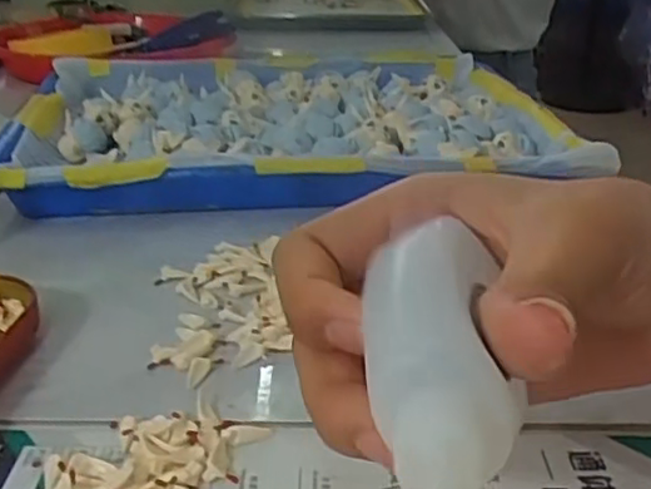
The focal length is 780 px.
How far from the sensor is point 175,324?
0.311m

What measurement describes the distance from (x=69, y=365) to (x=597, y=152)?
28.7cm

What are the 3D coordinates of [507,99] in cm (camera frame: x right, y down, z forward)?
(12.4, -9.8, 52.7)

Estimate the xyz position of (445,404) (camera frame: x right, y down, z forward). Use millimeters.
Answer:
(21, 28, 134)

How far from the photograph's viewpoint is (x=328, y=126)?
472 mm

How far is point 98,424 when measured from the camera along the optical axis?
25.6 cm

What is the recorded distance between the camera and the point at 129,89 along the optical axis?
555 mm

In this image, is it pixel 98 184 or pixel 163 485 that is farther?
pixel 98 184

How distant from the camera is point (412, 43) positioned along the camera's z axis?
3.099 ft

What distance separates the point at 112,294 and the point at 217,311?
0.047 m

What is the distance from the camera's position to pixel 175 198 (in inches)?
15.79

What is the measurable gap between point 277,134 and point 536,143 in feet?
0.510

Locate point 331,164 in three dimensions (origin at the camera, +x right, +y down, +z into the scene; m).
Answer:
(0.003, -0.040, 0.392)

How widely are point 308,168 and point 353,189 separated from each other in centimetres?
2.9

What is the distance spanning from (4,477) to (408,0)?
3.185 feet

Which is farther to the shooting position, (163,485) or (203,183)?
(203,183)

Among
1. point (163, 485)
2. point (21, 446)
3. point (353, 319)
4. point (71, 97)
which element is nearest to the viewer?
point (353, 319)

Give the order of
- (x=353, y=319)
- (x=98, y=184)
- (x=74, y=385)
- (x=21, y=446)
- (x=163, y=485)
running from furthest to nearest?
(x=98, y=184) → (x=74, y=385) → (x=21, y=446) → (x=163, y=485) → (x=353, y=319)

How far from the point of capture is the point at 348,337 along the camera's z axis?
0.558 feet

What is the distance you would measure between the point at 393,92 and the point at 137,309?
0.292 m

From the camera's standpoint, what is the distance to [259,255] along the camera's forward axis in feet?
1.186

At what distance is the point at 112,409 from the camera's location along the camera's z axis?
26.5cm

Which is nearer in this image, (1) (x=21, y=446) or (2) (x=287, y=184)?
(1) (x=21, y=446)
